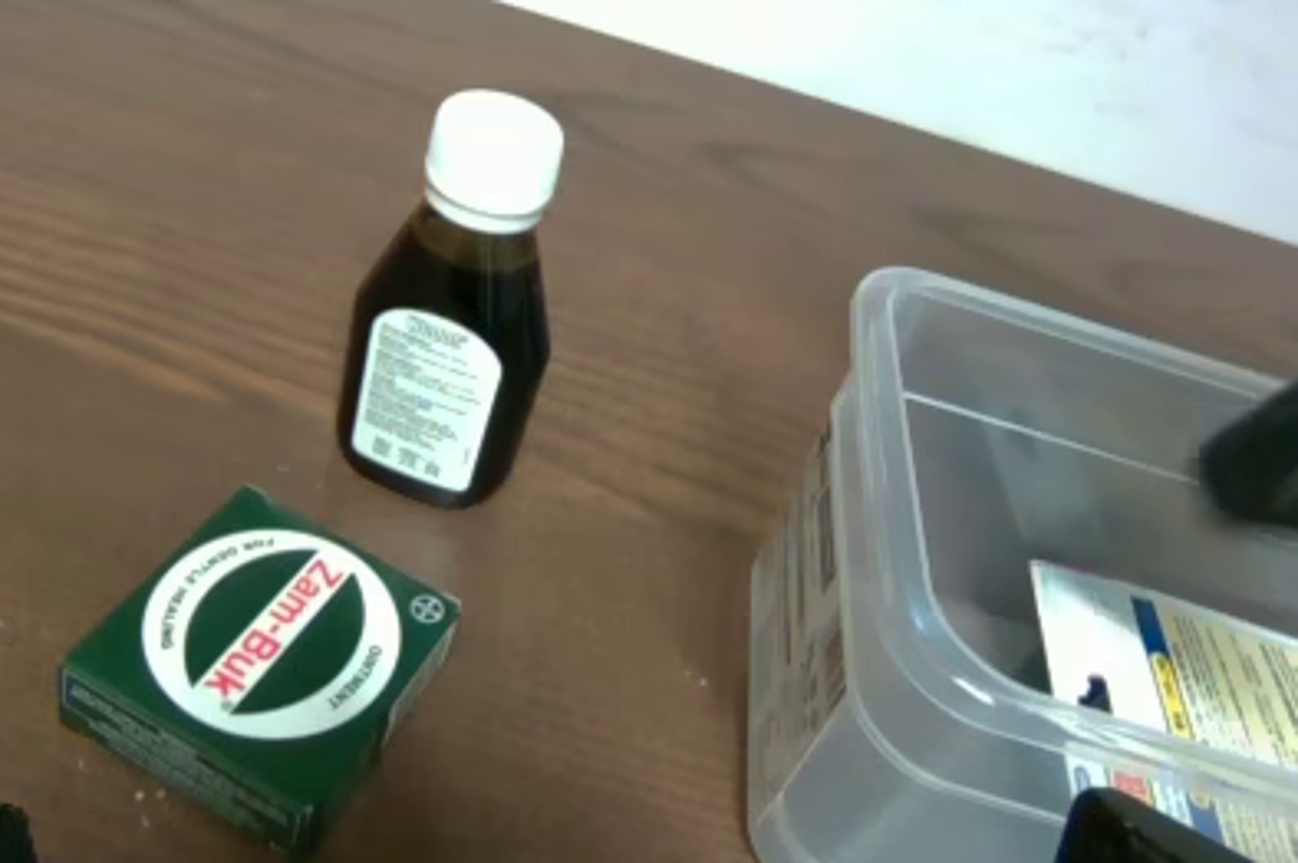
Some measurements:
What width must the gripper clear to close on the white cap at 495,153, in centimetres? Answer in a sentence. The white cap at 495,153 measures 2.9 centimetres across.
